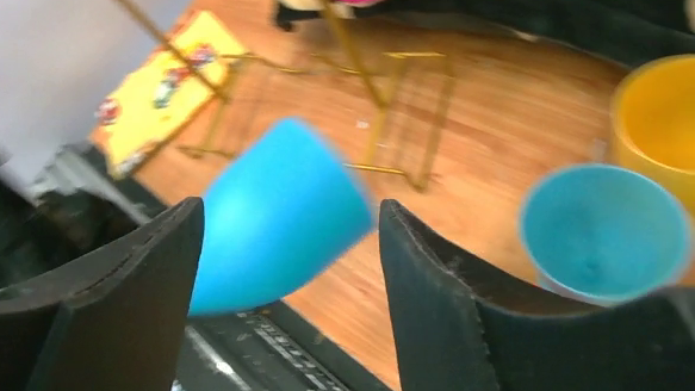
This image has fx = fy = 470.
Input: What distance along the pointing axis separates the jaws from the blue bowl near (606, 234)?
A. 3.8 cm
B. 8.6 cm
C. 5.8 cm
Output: B
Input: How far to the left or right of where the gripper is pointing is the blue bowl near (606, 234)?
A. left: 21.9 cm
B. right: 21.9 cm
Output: B
